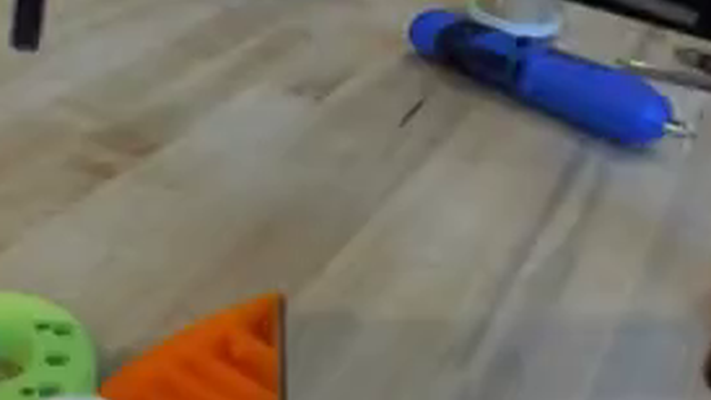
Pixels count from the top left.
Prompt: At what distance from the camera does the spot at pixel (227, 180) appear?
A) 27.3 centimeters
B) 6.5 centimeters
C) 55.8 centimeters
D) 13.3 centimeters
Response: C) 55.8 centimeters

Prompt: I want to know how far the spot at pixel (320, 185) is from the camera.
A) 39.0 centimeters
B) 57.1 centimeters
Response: B) 57.1 centimeters

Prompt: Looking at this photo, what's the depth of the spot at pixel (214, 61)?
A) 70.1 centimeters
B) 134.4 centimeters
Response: A) 70.1 centimeters

